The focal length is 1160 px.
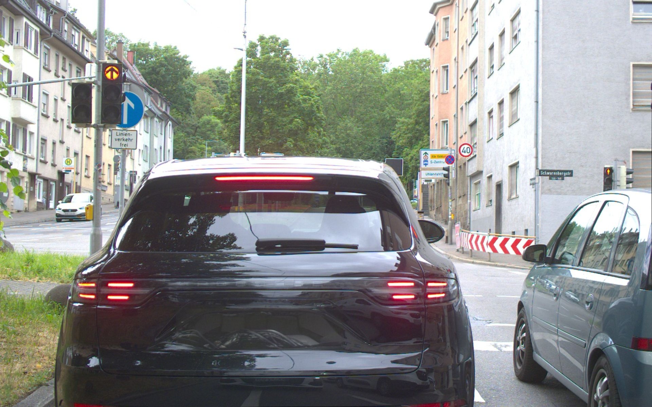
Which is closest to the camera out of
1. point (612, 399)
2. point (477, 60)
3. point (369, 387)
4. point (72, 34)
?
point (369, 387)

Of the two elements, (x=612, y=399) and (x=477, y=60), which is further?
(x=477, y=60)

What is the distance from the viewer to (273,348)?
485 cm

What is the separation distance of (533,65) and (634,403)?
34560mm

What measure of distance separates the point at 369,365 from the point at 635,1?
33.4m

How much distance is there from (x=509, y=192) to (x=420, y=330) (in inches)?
1624

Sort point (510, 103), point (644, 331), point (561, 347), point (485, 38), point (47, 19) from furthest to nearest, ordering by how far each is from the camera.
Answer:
1. point (47, 19)
2. point (485, 38)
3. point (510, 103)
4. point (561, 347)
5. point (644, 331)

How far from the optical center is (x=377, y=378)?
4878 mm

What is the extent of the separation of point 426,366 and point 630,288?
1.99m

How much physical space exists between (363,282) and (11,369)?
4752 millimetres

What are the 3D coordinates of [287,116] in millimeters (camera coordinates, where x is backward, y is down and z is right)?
(-61196, -4315, -1893)

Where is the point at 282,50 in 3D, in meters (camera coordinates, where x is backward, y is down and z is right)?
(-62.45, -7.96, -2.24)

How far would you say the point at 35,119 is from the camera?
68782 millimetres

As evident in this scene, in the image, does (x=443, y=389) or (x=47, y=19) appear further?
(x=47, y=19)

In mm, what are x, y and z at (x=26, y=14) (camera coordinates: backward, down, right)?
(-67105, -10593, -17120)

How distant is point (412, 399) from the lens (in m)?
4.90

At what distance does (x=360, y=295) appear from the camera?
4.90 metres

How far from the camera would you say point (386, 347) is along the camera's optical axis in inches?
193

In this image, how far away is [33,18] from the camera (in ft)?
220

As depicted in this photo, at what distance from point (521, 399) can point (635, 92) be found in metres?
29.0

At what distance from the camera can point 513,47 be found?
45203 mm

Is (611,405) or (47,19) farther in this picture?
(47,19)

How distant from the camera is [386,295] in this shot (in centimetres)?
490
